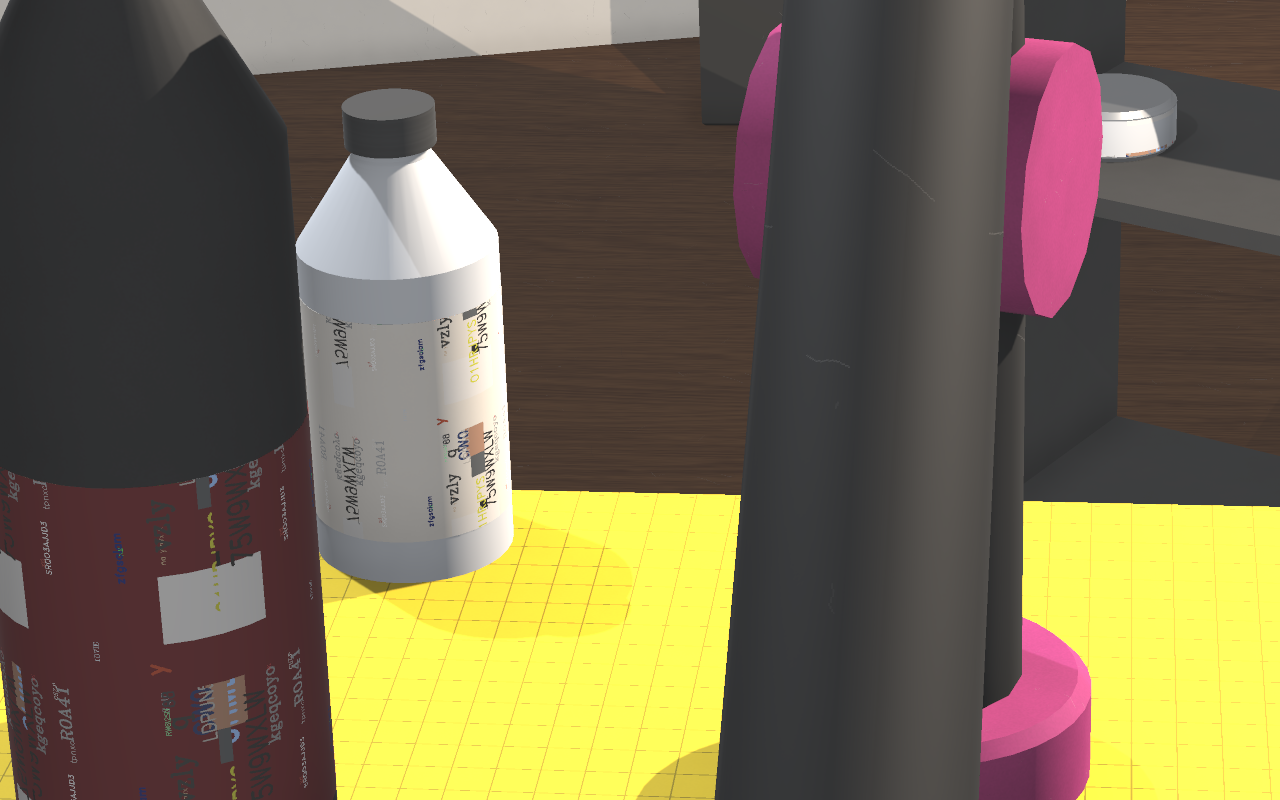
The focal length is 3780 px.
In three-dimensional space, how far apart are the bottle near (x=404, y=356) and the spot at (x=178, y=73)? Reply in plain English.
The distance is about 0.29 m.

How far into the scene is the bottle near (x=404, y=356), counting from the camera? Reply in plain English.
Maybe 1.22 m.

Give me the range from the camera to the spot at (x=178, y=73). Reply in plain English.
Approximately 0.94 m.

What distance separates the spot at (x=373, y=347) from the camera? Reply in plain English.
1.22 m or so.

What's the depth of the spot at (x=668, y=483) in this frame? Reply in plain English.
The camera is 3.40 m from the spot at (x=668, y=483).

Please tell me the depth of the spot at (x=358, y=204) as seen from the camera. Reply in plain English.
Looks like 1.21 m.

